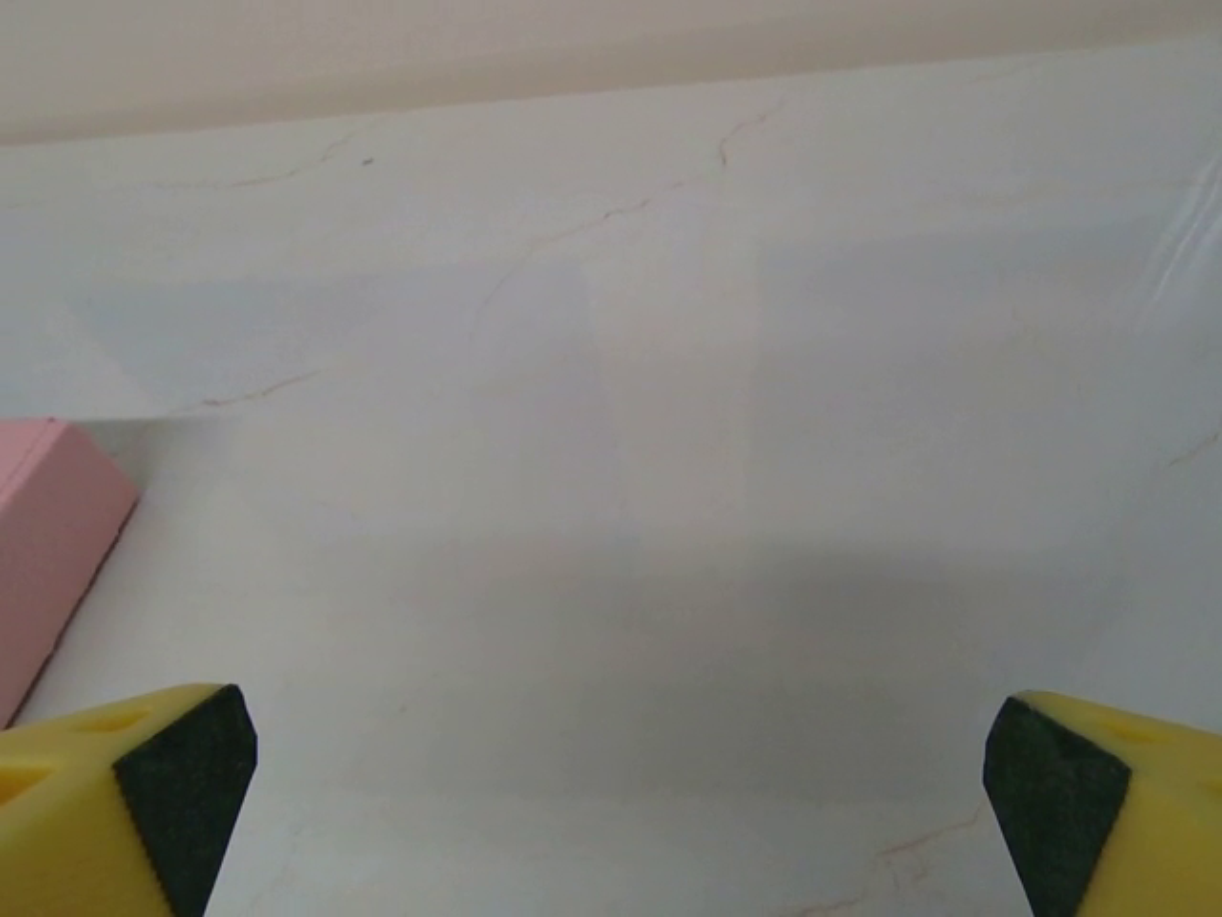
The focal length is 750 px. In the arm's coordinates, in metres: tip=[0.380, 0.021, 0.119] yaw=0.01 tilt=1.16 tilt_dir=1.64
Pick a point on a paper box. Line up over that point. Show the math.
Paper box: at (48, 554)
Where the gripper would land: (667, 886)
Error right in the image ≈ -0.191 m
Error up in the image ≈ 0.090 m
Image right, in the arm's axes = (cos(yaw), sin(yaw)) = (cos(0.01), sin(0.01)) = (1.000, 0.010)
Image up, in the arm's axes = (-sin(yaw), cos(yaw)) = (-0.010, 1.000)
Move = error right * image right + error up * image up = -0.191 * (1.000, 0.010) + 0.090 * (-0.010, 1.000) = (-0.192, 0.088) m
Goal = tip + move = (0.380, 0.021) + (-0.192, 0.088) = (0.188, 0.109) m
Length of the move = sqrt((-0.192)^2 + 0.088^2) = 0.211 m
Lined up already (within 0.02 m)? 0.211 >= 0.02, so no
